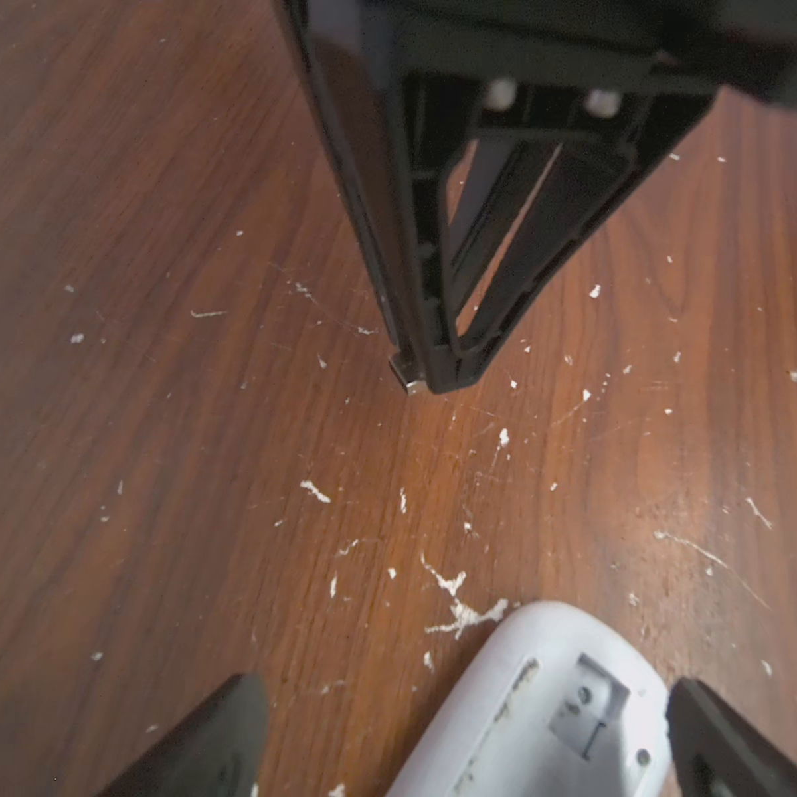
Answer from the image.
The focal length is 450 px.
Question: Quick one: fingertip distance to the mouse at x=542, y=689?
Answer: The distance separating the mouse at x=542, y=689 from the fingertips is 3.0 cm.

